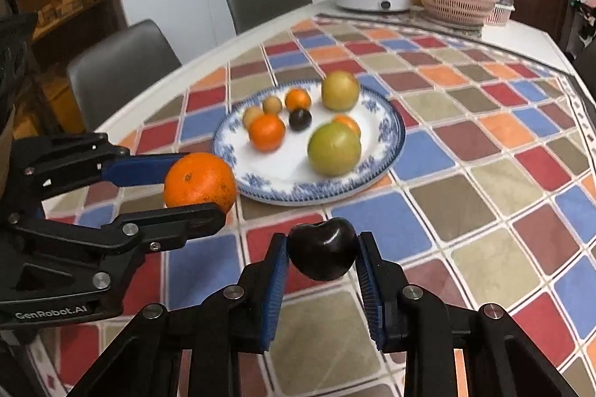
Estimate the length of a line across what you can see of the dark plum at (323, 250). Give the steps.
Physical size ≈ 2.5 cm
Edge pixels: (318, 222), (329, 281)
Apparent size = sqrt((329 - 318)^2 + (281 - 222)^2) = 60 px
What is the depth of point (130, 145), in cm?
33.9
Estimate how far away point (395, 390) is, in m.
0.131
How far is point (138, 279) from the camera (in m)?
0.194
